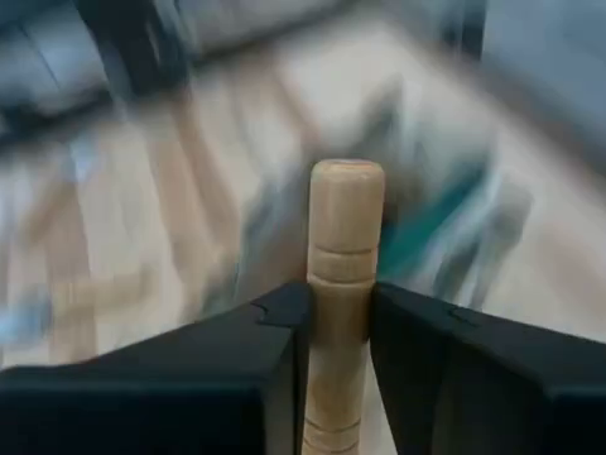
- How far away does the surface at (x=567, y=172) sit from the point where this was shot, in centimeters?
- Roughly 40.8 centimeters.
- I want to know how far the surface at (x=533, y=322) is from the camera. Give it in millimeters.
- 327 millimeters or so.
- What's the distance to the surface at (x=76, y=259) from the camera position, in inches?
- Maybe 17.7 inches.
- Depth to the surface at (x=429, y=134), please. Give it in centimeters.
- About 47.5 centimeters.
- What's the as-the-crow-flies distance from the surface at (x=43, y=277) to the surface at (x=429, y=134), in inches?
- Roughly 18.1 inches.
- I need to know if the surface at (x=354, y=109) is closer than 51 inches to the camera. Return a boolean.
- True
